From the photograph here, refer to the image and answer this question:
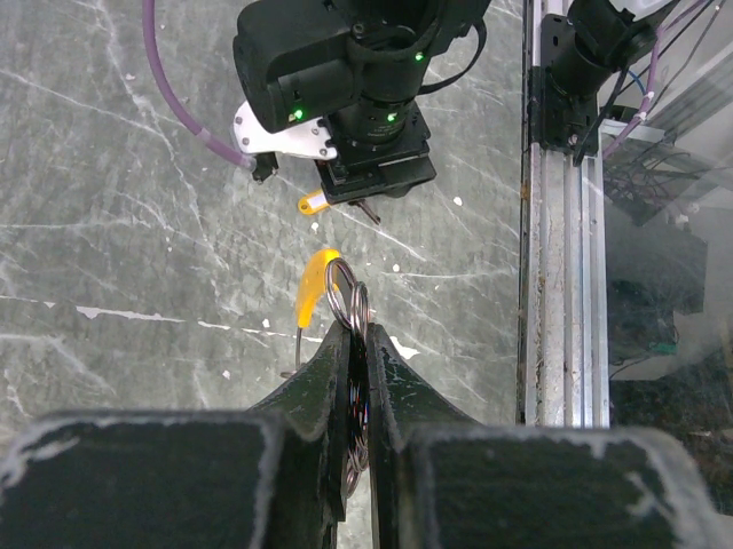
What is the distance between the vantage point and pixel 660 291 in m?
0.499

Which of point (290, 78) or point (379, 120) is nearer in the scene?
point (290, 78)

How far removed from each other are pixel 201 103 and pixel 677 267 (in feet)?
1.870

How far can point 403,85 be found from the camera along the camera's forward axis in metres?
0.290

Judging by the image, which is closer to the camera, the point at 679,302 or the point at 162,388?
the point at 162,388

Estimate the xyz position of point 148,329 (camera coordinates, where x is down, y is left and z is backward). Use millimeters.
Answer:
(50, 205, -421)

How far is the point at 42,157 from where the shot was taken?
454 mm

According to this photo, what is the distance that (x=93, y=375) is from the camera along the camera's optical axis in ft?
1.326

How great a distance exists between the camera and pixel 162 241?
17.51 inches

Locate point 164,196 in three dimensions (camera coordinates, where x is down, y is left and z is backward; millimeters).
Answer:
(-83, 206, -458)

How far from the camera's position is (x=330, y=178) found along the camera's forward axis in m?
0.365

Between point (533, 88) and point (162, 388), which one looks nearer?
point (162, 388)

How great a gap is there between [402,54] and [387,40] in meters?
0.013

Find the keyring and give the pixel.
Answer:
(349, 300)

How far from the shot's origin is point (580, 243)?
19.74 inches

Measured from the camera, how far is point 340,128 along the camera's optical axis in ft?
1.141

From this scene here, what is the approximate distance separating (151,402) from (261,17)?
0.335 m

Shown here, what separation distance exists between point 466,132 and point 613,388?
0.323 meters
